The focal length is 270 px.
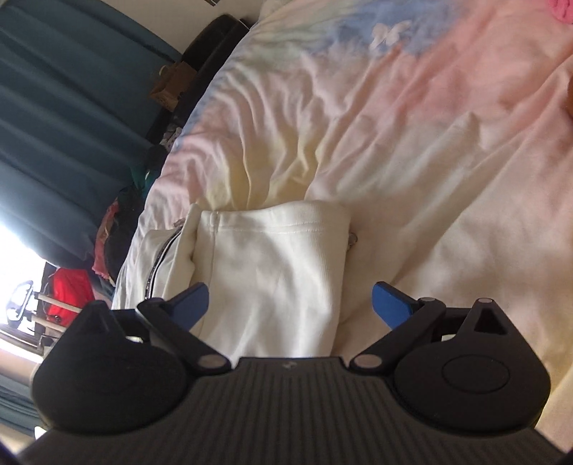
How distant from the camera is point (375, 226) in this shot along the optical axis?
7.78 inches

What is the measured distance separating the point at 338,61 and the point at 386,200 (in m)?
0.24

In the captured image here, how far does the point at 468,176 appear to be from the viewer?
15.3cm

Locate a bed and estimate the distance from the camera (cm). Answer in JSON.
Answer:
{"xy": [411, 118], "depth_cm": 20.4}

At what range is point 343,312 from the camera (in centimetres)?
19.0

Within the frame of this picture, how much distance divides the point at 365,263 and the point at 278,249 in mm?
78

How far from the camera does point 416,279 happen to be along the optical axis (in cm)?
16.3

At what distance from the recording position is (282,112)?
36.3 centimetres

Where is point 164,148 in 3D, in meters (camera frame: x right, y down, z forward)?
(-0.638, -0.374, 1.188)

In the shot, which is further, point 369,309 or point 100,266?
point 100,266

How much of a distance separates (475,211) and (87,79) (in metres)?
1.89

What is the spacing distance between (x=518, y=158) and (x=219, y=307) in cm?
30.0

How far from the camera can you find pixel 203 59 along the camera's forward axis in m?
1.29

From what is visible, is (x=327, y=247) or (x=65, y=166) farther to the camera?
(x=65, y=166)

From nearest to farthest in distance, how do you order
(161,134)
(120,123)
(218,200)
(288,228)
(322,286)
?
(322,286) < (288,228) < (218,200) < (120,123) < (161,134)

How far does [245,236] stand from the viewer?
267 millimetres

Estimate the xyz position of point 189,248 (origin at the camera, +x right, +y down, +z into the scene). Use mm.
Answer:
(-128, 31, 316)

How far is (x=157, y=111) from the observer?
146.4cm
